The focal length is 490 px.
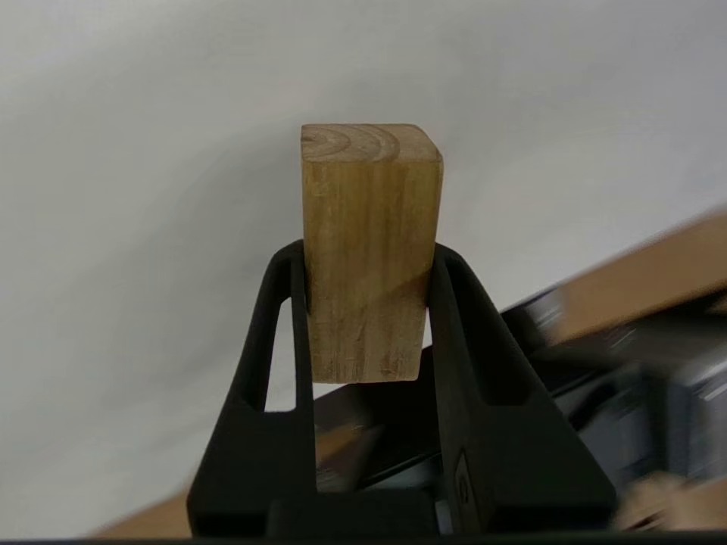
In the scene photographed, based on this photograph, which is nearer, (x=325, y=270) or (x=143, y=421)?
(x=325, y=270)

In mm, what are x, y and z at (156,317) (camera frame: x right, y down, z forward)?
(-98, 21, 225)

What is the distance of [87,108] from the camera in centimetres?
17.1

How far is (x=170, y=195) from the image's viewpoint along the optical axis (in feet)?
0.643

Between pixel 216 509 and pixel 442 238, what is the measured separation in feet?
0.644

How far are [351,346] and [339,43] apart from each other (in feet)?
0.399

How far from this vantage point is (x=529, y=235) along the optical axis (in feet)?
0.839

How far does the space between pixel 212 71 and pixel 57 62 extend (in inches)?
2.05

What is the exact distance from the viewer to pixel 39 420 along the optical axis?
0.786ft

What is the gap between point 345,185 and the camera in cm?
9.8

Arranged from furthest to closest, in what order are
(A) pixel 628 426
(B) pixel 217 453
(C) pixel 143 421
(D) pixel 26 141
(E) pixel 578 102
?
(A) pixel 628 426
(C) pixel 143 421
(E) pixel 578 102
(D) pixel 26 141
(B) pixel 217 453

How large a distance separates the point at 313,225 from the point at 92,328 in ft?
0.555

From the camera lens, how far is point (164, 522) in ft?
1.009

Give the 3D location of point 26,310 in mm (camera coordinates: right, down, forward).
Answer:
(-150, 17, 206)

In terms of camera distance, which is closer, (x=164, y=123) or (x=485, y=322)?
(x=485, y=322)

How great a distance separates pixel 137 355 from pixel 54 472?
0.099 meters

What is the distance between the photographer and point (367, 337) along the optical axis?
0.380 feet

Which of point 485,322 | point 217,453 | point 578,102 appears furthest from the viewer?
point 578,102

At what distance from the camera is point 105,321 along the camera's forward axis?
0.219 metres

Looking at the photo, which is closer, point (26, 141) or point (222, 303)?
point (26, 141)

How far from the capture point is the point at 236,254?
0.218 metres

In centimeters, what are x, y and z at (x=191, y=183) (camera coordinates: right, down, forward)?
(-7.0, -3.6, 19.5)

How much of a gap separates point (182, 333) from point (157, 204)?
0.225 feet
